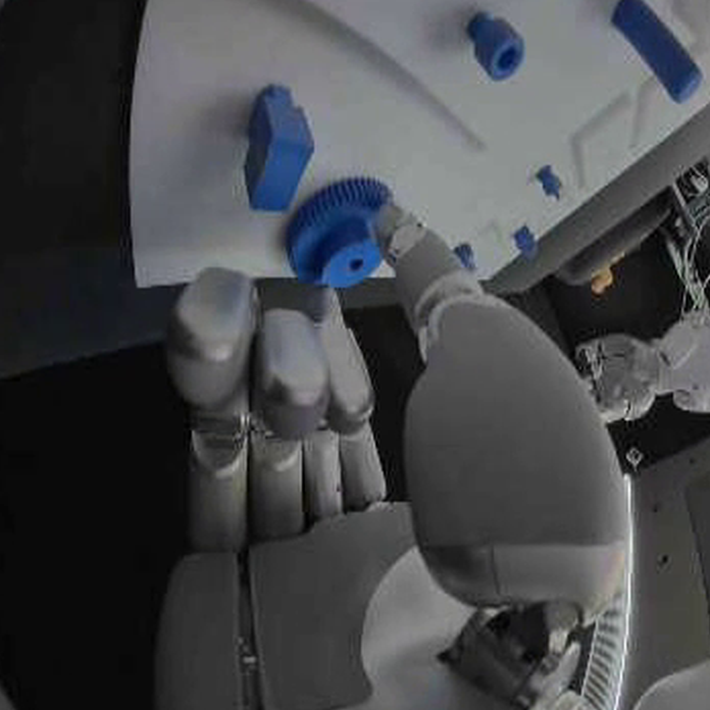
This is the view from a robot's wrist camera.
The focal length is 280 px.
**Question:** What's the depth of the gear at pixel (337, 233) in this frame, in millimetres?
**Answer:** Estimated at 119 mm.

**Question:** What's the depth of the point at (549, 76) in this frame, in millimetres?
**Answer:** Estimated at 76 mm.

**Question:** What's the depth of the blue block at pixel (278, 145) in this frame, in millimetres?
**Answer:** Estimated at 58 mm.

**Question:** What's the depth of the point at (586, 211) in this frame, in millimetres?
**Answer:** Estimated at 289 mm.

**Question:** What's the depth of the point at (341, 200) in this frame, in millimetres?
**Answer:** Estimated at 111 mm.

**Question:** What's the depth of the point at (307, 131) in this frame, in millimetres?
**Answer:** Estimated at 63 mm.

